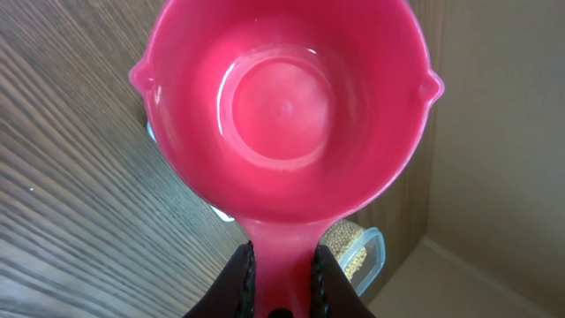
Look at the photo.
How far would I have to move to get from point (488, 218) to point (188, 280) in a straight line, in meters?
They're about 0.713m apart.
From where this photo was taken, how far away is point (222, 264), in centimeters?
The camera is 37.4cm from point (222, 264).
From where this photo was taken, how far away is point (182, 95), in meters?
About 0.102m from the camera.
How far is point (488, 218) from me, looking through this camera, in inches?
The camera is 27.5in from point (488, 218).
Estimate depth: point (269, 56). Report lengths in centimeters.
Point (269, 56) sits about 12.4cm away.
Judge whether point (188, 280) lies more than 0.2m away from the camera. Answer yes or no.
Yes.
